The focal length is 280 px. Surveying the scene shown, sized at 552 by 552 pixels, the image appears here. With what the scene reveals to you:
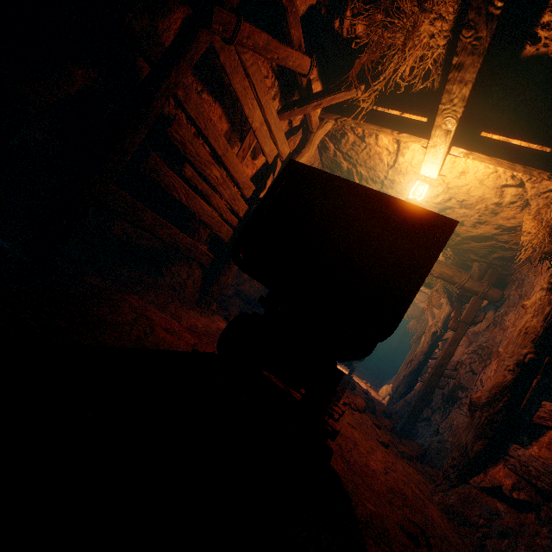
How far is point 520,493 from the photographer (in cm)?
256

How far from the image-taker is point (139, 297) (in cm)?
368

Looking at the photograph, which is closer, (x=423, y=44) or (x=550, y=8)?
(x=550, y=8)

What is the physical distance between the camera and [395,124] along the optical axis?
4.22 meters

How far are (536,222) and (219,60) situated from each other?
4450 millimetres

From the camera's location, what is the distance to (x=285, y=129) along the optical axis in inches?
194

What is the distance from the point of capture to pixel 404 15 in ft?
10.0

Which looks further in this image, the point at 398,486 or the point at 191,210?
the point at 191,210

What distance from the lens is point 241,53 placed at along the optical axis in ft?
10.6

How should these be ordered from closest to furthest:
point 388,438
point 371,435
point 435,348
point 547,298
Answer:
point 547,298 → point 371,435 → point 388,438 → point 435,348

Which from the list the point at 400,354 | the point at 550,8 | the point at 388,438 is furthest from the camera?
the point at 400,354

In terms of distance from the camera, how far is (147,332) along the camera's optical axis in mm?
2420

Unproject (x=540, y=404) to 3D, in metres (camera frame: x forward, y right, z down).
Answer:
(3.07, 2.94, 1.43)

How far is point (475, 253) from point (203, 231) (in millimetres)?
6323

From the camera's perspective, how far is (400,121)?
4211mm

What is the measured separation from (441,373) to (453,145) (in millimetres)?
5037

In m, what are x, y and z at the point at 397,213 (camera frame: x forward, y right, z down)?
(1.47, 0.65, -0.33)

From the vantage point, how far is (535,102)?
3275 mm

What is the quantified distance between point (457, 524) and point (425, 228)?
3.11 m

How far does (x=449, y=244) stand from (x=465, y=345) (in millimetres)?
3085

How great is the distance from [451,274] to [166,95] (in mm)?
6870

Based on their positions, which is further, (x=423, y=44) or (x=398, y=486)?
(x=423, y=44)

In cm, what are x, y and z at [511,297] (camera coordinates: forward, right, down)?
(621, 531, 48)
